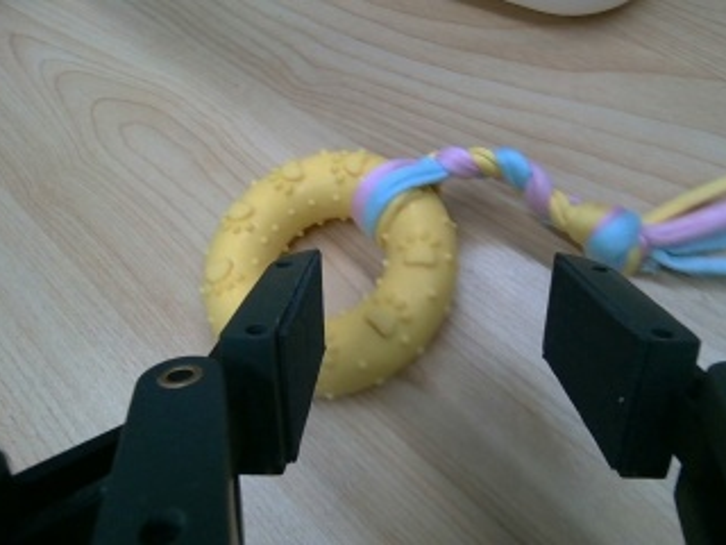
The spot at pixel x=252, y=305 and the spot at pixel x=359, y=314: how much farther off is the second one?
Approximately 4 cm
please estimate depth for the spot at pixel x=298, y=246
Approximately 15 cm
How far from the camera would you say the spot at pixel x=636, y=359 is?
Approximately 7 cm
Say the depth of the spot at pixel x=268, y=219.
Approximately 14 cm
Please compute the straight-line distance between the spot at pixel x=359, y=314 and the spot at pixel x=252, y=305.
Approximately 4 cm
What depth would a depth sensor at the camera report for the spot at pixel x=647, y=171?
Approximately 14 cm
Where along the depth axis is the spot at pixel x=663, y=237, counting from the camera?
Approximately 12 cm
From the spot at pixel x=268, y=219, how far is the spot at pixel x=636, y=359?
Approximately 10 cm
